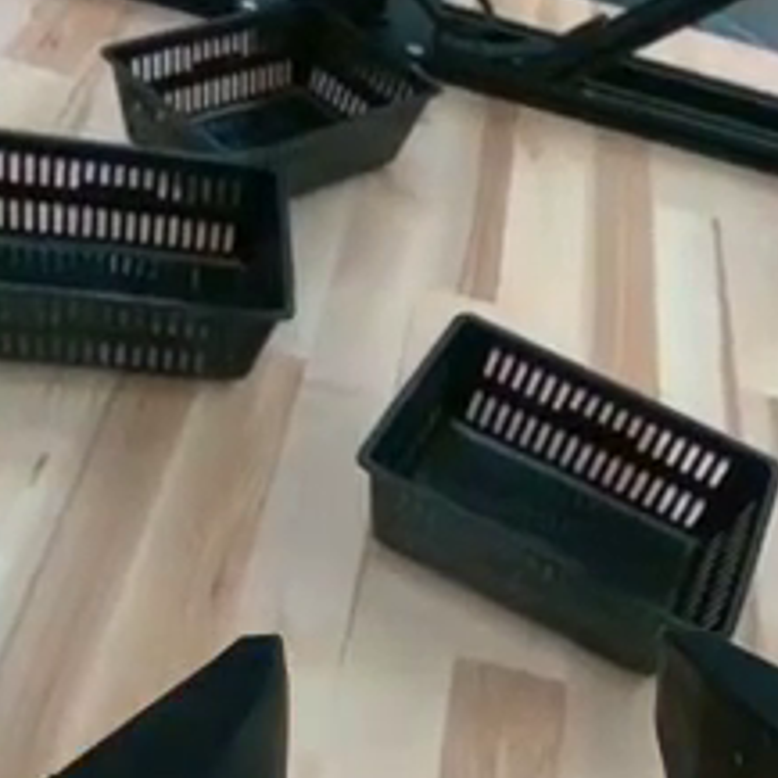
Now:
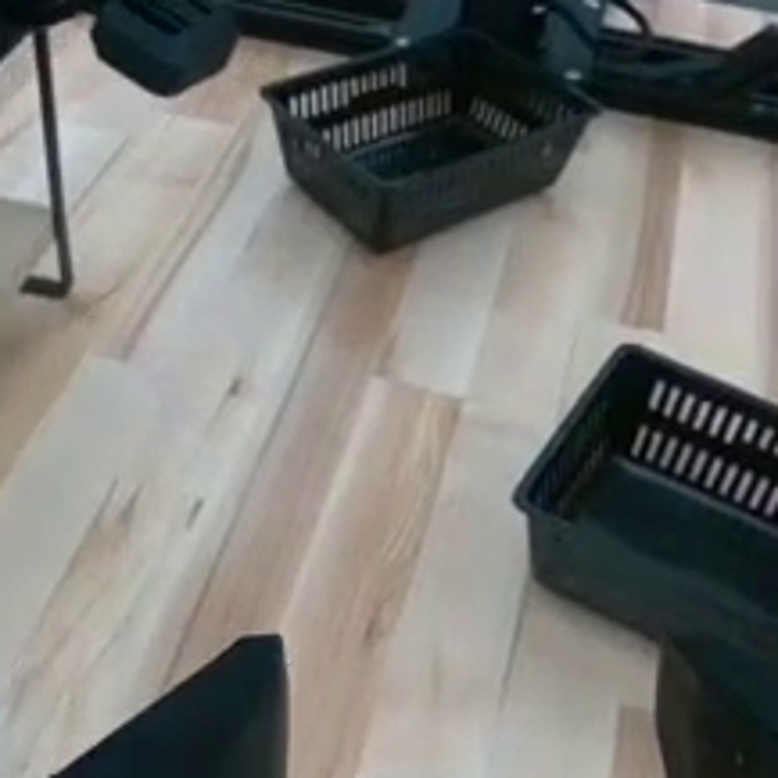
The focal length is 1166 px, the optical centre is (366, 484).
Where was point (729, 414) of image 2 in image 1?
[559, 382]
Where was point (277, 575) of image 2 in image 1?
[124, 530]
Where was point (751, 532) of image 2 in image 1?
[575, 494]
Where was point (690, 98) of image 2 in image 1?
[523, 79]
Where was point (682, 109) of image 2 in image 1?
[516, 89]
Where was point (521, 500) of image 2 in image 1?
[365, 459]
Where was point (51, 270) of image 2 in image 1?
out of view
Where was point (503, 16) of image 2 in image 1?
out of view
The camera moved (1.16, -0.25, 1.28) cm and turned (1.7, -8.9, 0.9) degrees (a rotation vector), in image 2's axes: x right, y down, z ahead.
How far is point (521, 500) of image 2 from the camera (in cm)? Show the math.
Same point in image 1: (365, 459)
Lens distortion: small
Without the rotation = (365, 459) rotated by (-1.7, 8.9, -0.9) degrees = (547, 492)
Shift in x = 547 - 521 = 26 px
Pixels from centre = 547 - 366 = 181 px
Depth = (focal length * move right - pixels from centre * move ahead) / shift = (1166 * 1.16 - 181 * 1.28) / 26 = (1352.56 - 231.68) / 26 = 1120.88 / 26 = 43.1 cm
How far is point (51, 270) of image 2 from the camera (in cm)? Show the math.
Same point in image 1: out of view, so can't triangulate
Depth by eye ~ 58.0 cm
